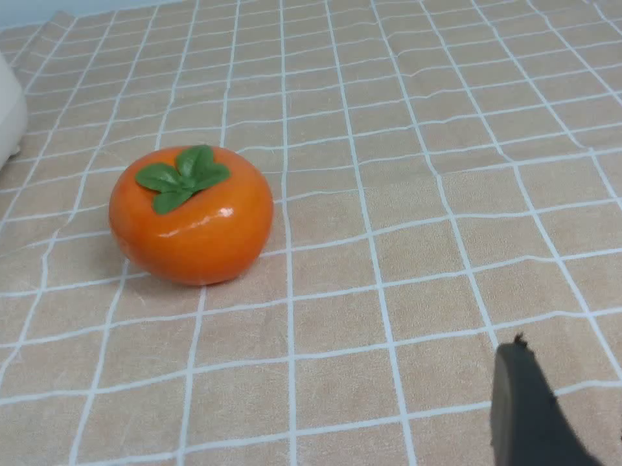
Input: Of the spot at (577, 257) and the spot at (511, 98), which one is farther from the camera?
Output: The spot at (511, 98).
Input: please estimate depth for the spot at (339, 412)
No need to be exact.
Output: 26 cm.
Input: Depth check: which is nearer the camera, the spot at (446, 111) or the spot at (595, 338)?
Output: The spot at (595, 338).
Input: Do you think the spot at (26, 340) or the spot at (333, 109) is closer to the camera?
Output: The spot at (26, 340).
